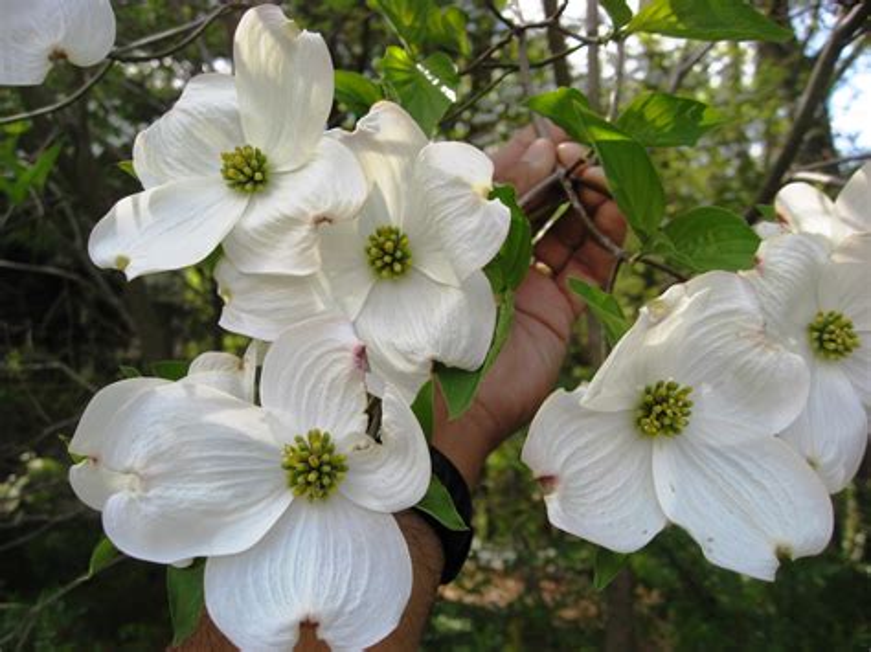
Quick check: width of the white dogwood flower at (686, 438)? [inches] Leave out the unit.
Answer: 4.3
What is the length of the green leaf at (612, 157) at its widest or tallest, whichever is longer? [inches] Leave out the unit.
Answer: 2.5
